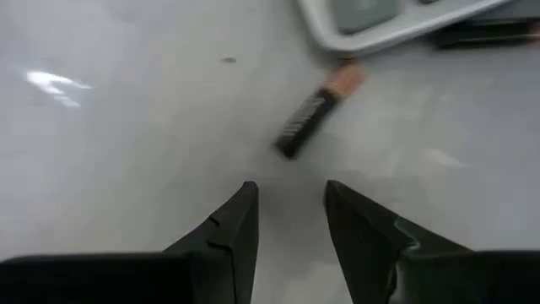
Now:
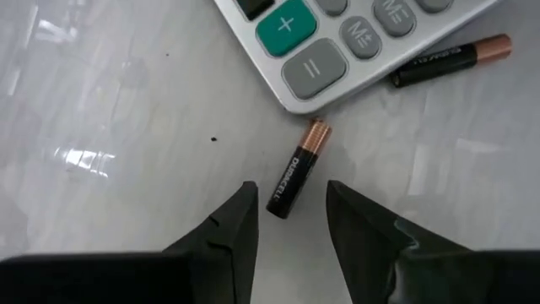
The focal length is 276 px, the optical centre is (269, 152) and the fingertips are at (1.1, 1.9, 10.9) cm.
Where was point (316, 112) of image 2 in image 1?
[354, 52]
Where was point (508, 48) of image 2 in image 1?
out of view
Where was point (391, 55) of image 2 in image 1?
[452, 6]
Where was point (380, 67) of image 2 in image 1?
[438, 16]
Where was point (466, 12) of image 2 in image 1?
out of view
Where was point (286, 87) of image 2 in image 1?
[329, 17]
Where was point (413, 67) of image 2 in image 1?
[470, 29]
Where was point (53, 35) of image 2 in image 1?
out of view
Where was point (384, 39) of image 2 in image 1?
out of view
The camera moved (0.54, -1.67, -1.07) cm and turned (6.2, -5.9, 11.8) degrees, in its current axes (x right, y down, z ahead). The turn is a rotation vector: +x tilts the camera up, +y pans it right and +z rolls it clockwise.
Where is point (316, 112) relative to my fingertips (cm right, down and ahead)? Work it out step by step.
Same point in image 1: (354, 52)
Lens distortion: small
Corrected for the turn = (354, 52) rotated by (-6.2, 5.9, -11.8) degrees = (363, 64)
Parallax in y = 64 - 112 = -48 px
Pixels from centre = 64 - 152 = -88 px
Depth = (focal length * move down - pixels from centre * move ahead) / parallax = (276 * (-1.67) - (-88) * (-1.07)) / (-48) = (-460.92 - 94.16) / (-48) = -555.08 / (-48) = 11.6 cm
Right of the camera = (x - centre x) * depth / focal length = (316 - 269) * 11.6 / 276 = 2.0 cm
Down from the camera = (y - centre y) * depth / focal length = (112 - 152) * 11.6 / 276 = -1.7 cm
From the fingertips = (right, down, depth) - fingertips = (2.0, -1.7, 11.6) - (1.1, 1.9, 10.9) = (0.9, -3.6, 0.7) cm
Between the fingers? no
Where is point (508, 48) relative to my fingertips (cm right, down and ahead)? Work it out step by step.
Same point in image 1: out of view, so can't triangulate
Depth by eye ≈ 10.7 cm
Right of the camera ≈ 9.4 cm
Down from the camera ≈ -4.1 cm
From the fingertips = (right, down, depth) - fingertips = (9.4, -4.1, 10.7) - (1.1, 1.9, 10.9) = (8.3, -6.0, -0.2) cm
Between the fingers? no
